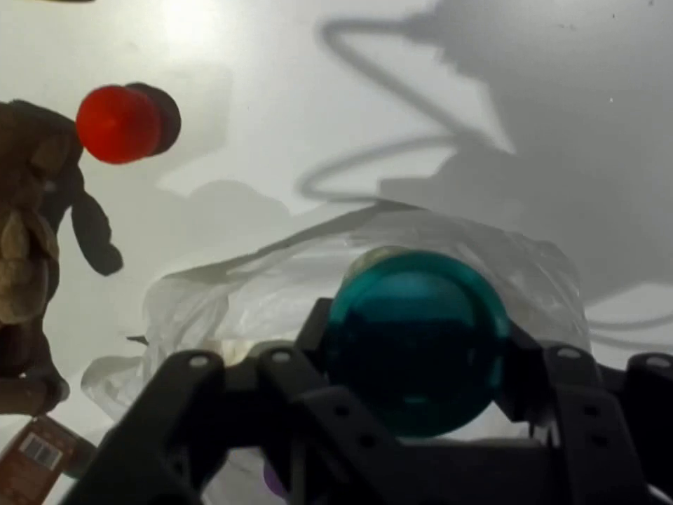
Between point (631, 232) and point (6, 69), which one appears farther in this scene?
point (631, 232)

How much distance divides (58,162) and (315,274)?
16.6 cm

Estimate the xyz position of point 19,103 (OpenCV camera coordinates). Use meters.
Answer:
(-0.189, -0.089, 0.297)

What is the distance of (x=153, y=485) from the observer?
0.269 feet

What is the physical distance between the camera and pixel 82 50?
0.287m

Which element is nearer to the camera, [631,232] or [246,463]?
[631,232]

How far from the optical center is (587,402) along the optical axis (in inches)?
3.97

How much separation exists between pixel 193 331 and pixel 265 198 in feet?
0.308

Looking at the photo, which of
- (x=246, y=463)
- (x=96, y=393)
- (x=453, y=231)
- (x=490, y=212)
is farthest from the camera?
(x=246, y=463)

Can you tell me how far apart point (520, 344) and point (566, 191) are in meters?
0.215

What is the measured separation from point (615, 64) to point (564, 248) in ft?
0.370

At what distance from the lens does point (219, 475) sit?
1.149 ft

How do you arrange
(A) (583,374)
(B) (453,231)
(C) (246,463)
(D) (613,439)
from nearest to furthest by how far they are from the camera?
(D) (613,439)
(A) (583,374)
(B) (453,231)
(C) (246,463)

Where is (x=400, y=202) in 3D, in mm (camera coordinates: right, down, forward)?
(40, -32, 328)

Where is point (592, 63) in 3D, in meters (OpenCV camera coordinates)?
(0.142, -0.105, 0.297)

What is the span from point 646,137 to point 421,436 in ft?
0.853

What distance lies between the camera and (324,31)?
11.26 inches

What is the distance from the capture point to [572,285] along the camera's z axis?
0.285 metres

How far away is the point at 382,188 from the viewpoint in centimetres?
32.4

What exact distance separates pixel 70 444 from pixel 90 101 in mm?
278

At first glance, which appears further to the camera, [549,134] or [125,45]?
[549,134]

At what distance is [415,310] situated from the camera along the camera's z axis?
144mm

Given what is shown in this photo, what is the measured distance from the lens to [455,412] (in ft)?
0.480
